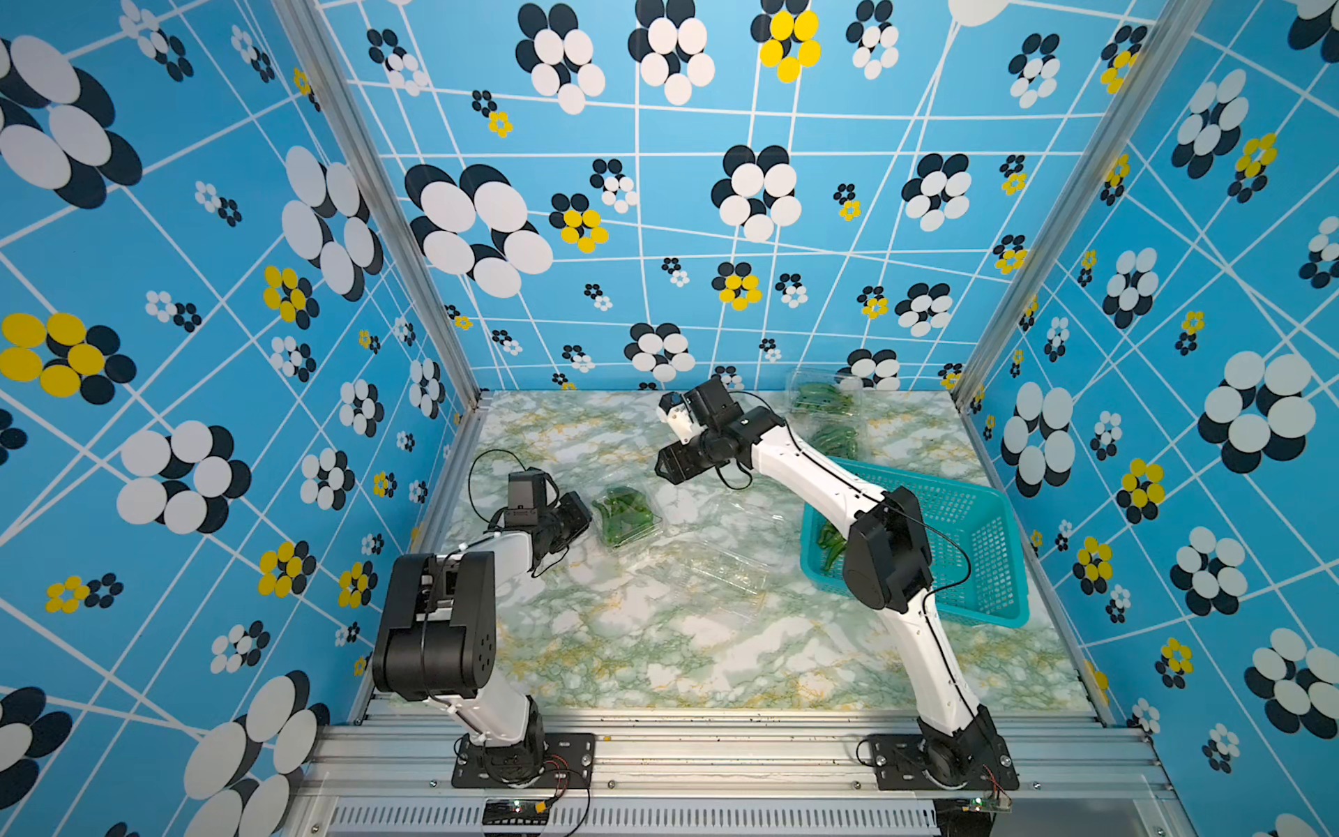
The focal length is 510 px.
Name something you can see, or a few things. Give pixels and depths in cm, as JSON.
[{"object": "clear clamshell", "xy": [752, 579], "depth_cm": 92.8}]
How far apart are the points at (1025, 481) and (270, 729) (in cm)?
134.5
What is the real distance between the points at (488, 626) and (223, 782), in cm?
44.9
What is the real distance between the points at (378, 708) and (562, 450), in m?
0.554
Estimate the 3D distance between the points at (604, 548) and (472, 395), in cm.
58.1
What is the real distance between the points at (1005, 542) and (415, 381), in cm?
114.2
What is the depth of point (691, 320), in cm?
111.7
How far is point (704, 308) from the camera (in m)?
1.097
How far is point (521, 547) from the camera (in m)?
0.674
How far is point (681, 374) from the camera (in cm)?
123.4
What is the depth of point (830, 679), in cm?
82.8
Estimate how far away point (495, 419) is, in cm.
118.7
